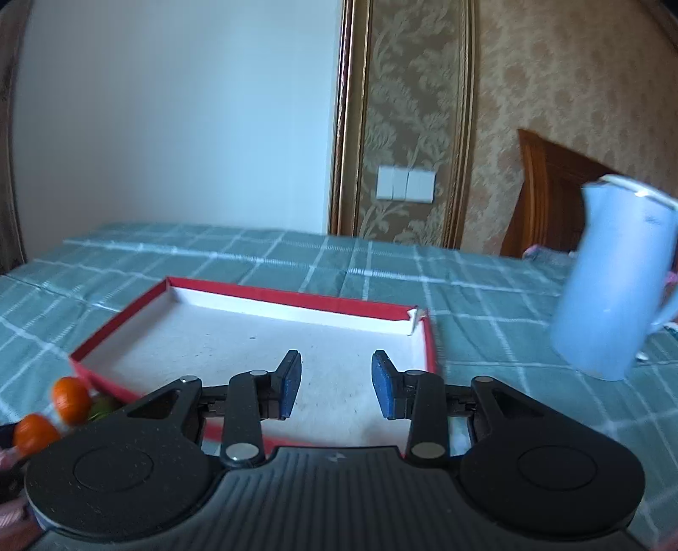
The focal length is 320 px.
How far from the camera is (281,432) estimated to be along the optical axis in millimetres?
220

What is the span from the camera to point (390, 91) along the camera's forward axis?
2.428 feet

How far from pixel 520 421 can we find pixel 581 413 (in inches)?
11.07

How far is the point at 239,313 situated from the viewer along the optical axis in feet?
1.19

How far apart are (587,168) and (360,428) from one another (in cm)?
131.7

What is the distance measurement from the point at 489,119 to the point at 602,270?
80.5 centimetres

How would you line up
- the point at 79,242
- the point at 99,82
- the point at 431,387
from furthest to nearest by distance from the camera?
1. the point at 99,82
2. the point at 79,242
3. the point at 431,387

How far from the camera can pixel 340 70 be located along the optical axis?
0.69m

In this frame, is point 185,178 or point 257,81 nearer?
point 257,81

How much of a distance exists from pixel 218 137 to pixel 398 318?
0.78 meters

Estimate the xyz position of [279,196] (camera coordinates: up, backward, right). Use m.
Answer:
(0.253, -0.907, -0.167)

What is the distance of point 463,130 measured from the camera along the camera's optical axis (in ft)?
2.66

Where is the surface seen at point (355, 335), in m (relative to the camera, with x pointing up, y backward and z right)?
(-0.057, -0.336, 0.021)

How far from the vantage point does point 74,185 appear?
76.6 cm

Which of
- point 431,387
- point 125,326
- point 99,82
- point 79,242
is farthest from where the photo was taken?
point 99,82

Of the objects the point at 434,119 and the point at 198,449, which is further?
the point at 434,119

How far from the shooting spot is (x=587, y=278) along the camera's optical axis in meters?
0.28

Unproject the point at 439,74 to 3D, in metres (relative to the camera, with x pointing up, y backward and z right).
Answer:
(0.593, -0.731, 0.295)

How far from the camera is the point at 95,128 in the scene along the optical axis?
2.336 ft

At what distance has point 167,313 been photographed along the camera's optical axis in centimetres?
34.9

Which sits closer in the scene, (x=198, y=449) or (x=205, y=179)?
(x=198, y=449)

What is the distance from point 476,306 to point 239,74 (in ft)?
2.79

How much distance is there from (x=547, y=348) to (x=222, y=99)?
0.96 meters
